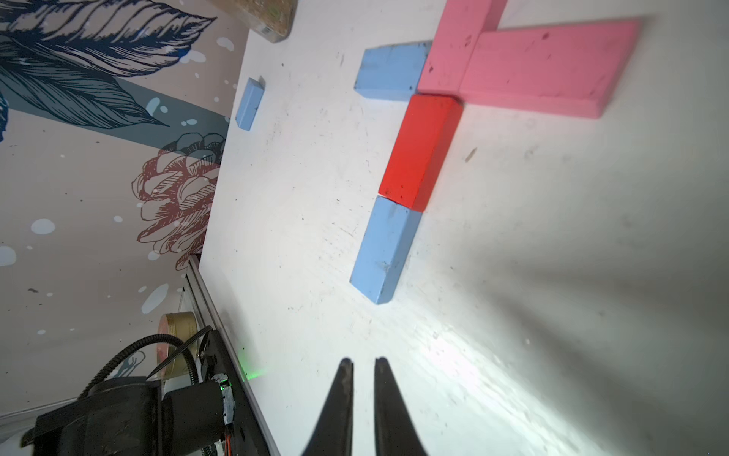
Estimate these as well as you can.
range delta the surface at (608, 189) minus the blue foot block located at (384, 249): -59 millimeters
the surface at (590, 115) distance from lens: 106 millimeters
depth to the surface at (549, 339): 111 millimeters
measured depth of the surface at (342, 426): 64 millimeters
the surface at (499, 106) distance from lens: 132 millimeters
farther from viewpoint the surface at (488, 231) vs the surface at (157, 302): the surface at (157, 302)
